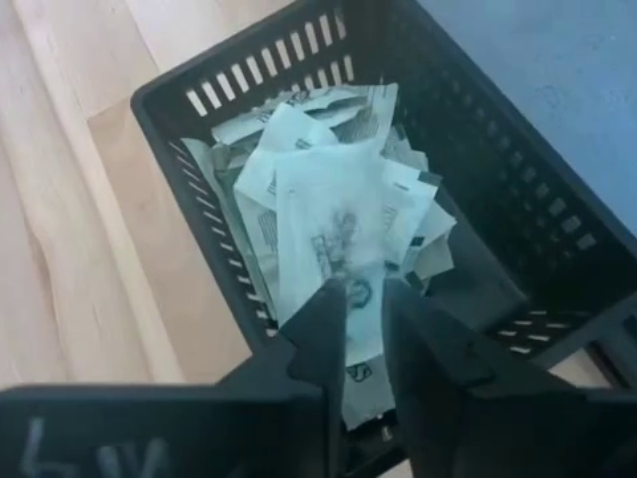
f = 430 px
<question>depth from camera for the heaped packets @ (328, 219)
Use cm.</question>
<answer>The heaped packets @ (328, 219) is at a depth of 13.3cm.</answer>
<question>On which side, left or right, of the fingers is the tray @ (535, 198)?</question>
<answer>In the photo, the tray @ (535, 198) is found to the right of the gripper.</answer>
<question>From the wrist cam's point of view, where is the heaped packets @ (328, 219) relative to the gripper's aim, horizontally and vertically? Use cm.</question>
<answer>The in-plane displacement between the gripper axis and the heaped packets @ (328, 219) amounts to 0.8cm to the left and 1.3cm up.</answer>
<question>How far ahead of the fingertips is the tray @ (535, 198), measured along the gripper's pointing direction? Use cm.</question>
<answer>To be level with the tray @ (535, 198), the gripper must still advance 4.5cm.</answer>
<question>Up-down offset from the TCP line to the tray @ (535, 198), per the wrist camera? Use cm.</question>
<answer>Seen from the wrist camera, the tray @ (535, 198) sits off the gripper axis vertically, at 1.6cm up.</answer>
